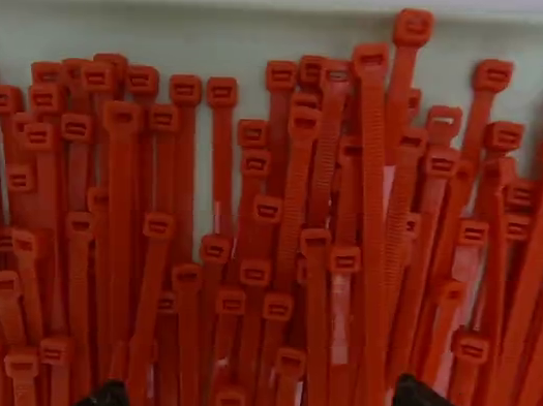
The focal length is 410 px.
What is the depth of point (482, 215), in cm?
12.5
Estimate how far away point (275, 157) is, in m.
0.124
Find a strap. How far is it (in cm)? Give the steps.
Location: (221, 88)
Edge pixels: (221, 77), (221, 233)
Size in pixels = 233 - 77 = 156 px
Real size ≈ 4.7 cm
Depth = focal length · real size / size in pixels = 410 · 4.7 / 156 = 12.4 cm
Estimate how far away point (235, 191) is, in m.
0.128
